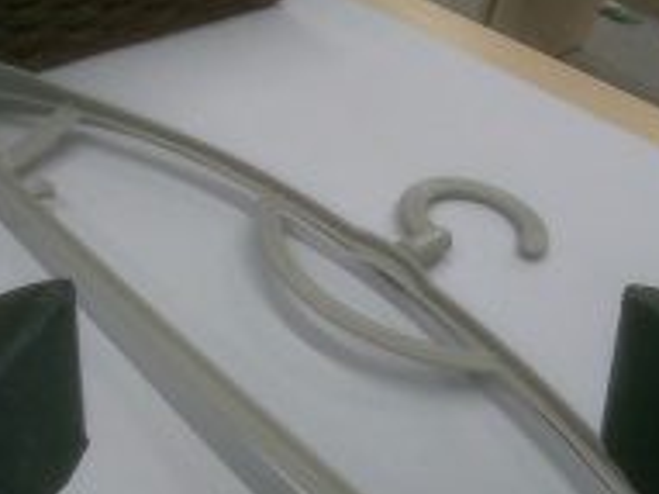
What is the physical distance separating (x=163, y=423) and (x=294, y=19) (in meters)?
0.319

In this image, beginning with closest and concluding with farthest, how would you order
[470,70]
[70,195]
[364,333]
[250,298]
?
1. [364,333]
2. [250,298]
3. [70,195]
4. [470,70]

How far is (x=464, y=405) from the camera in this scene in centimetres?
25.2

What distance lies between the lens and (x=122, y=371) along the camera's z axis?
23.9 cm

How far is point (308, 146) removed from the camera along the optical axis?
0.363 metres

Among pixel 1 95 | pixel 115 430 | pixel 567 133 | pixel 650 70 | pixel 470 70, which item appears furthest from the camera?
pixel 650 70

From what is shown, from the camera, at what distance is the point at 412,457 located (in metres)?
0.232

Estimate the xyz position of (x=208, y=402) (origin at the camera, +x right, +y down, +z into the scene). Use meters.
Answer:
(-0.039, 0.049, 0.234)

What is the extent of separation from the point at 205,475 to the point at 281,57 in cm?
28.0

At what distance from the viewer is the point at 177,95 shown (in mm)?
381

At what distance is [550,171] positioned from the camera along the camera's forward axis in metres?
0.379

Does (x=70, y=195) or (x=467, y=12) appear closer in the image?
(x=70, y=195)

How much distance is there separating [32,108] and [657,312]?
0.312 metres

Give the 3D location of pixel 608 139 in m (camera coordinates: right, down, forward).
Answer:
(0.148, -0.057, 0.414)

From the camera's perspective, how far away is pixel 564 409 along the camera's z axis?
24.2 centimetres

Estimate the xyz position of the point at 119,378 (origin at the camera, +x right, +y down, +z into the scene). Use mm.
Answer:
(-68, 42, 237)

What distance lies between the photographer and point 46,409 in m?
0.084

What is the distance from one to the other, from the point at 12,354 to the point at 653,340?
7.4 centimetres

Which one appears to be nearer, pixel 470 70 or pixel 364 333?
pixel 364 333

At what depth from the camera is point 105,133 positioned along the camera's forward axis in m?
0.344

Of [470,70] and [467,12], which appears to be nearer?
[470,70]

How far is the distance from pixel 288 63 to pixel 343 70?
0.032 meters
